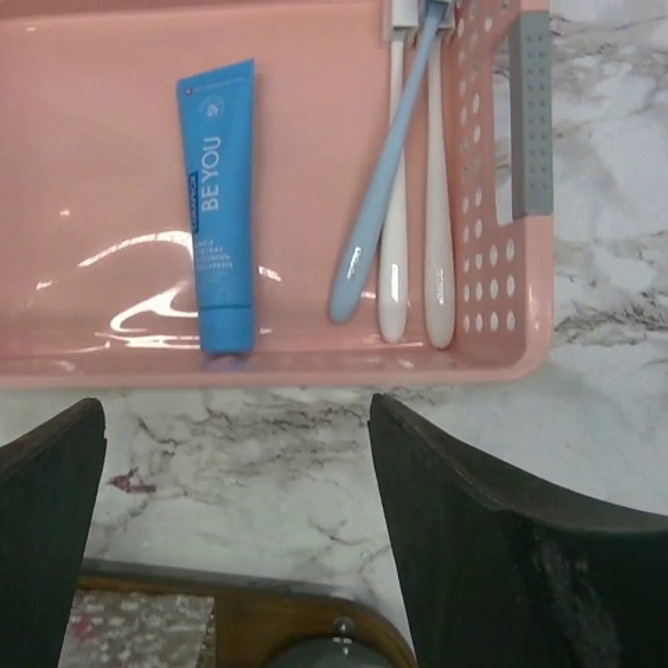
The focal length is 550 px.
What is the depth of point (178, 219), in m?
0.299
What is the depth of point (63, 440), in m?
0.116
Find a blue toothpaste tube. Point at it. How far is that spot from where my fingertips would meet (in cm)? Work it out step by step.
Where the fingertips would meet: pixel (236, 409), depth ~ 14.9 cm
Blue toothpaste tube: pixel (219, 208), depth ~ 27.2 cm
Forward = object depth - fingertip depth = 27.2 - 14.9 = 12.3 cm
Right of the fingertips ~ -1.3 cm
Down from the fingertips ~ -8.4 cm
Distance = sqrt(forward**2 + right**2 + down**2) = sqrt(12.3**2 + (-1.3)**2 + (-8.4)**2) = 15.0 cm
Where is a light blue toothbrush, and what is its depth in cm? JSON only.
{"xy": [386, 167], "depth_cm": 27.4}
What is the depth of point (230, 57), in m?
0.295
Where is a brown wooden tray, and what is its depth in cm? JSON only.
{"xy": [267, 613], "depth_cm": 27.6}
